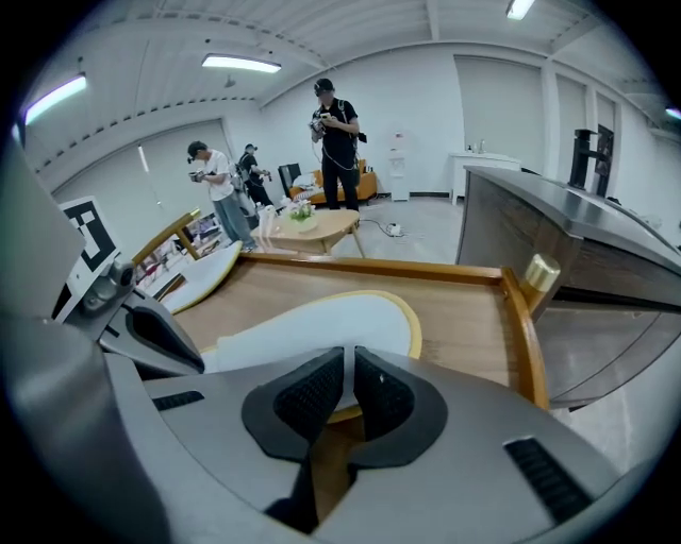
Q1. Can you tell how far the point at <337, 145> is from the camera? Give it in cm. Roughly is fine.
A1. 135 centimetres, roughly.

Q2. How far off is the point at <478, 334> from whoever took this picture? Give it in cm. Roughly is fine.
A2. Roughly 10 centimetres from the viewpoint.

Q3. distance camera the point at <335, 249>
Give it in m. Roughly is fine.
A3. The camera is 1.65 metres from the point at <335, 249>.

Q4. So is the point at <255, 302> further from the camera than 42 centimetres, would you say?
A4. no

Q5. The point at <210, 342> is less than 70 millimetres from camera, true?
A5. no

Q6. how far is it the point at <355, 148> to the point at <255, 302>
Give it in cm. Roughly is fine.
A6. About 186 centimetres apart.

